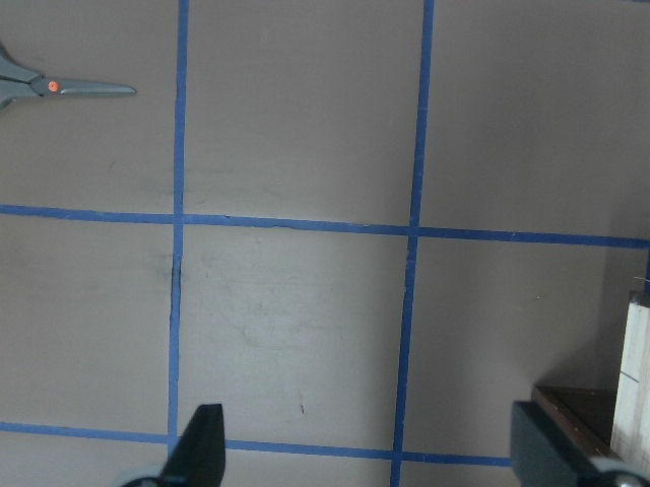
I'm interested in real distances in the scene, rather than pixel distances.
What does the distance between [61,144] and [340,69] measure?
0.294 metres

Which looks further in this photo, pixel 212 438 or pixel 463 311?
pixel 463 311

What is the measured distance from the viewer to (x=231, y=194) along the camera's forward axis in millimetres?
478

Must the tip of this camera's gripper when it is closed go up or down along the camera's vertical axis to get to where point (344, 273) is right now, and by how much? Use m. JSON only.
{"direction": "up", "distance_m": 0.027}

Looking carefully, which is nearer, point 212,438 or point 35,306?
point 212,438

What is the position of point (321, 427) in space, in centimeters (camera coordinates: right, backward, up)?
(-0.9, -49.8, -19.7)

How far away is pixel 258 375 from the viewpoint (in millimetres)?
495

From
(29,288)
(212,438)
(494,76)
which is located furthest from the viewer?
(29,288)

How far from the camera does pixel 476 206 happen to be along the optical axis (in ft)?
1.548

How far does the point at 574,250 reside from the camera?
0.473 meters

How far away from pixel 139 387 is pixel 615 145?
54.7 cm

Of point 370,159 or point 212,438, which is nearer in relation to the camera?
point 212,438

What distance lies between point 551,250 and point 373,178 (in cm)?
19.4

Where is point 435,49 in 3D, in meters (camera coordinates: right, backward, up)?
(0.103, -0.459, 0.189)

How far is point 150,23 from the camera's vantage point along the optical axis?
465mm

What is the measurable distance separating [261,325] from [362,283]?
114 millimetres

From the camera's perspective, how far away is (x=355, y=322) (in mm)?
486

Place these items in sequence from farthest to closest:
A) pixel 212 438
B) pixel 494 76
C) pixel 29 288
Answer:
pixel 29 288 → pixel 494 76 → pixel 212 438

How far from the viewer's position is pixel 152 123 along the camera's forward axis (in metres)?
0.474

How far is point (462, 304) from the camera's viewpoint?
0.481m

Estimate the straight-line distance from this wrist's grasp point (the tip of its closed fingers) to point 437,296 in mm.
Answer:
336

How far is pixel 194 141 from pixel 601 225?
1.371ft

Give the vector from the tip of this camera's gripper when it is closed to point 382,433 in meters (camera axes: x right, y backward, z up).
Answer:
(0.044, -0.336, -0.144)

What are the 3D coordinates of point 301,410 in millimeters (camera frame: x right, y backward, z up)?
(-30, -497, -178)

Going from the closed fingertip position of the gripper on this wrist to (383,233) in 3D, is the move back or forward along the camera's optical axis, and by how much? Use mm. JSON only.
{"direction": "forward", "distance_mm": 317}

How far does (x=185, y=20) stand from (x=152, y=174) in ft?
0.508

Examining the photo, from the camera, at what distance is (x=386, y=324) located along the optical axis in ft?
1.593
